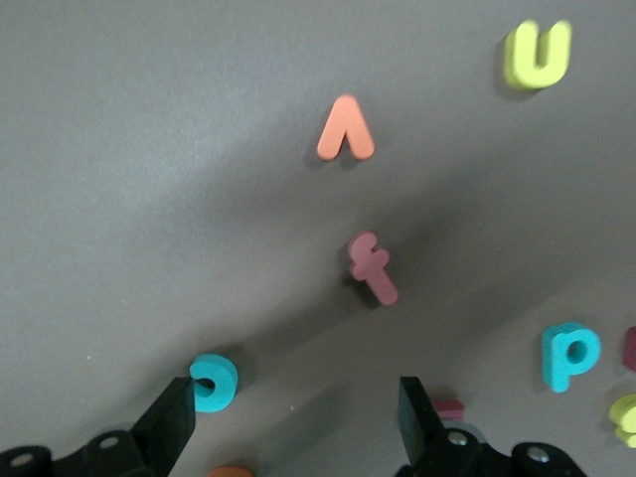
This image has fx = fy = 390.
> What planar move lines the claw up with the short dark-red bar seen at [448, 407], no forward motion?
right 71 millimeters and down 18 millimeters
> By how much should the gripper move forward to bring its tips level with the short dark-red bar seen at [448, 407]?
16 millimeters
